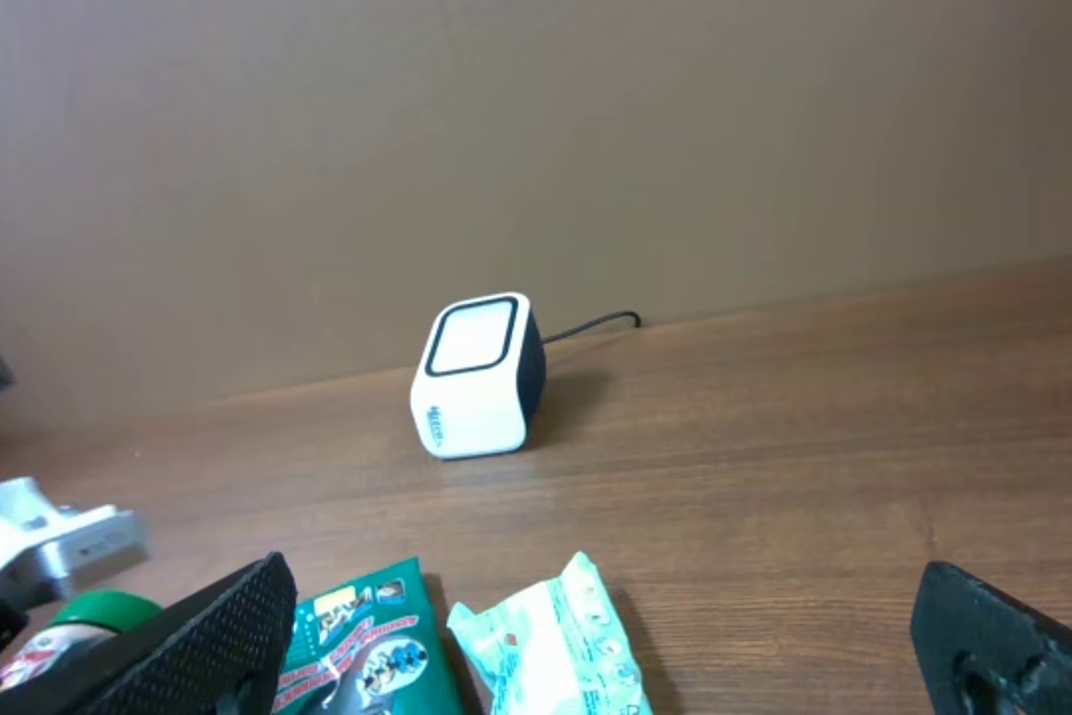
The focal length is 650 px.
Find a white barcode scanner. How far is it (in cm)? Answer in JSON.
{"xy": [483, 364], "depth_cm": 49.3}
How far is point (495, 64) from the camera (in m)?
0.541
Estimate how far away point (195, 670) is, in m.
0.073
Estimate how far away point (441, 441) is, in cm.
50.0
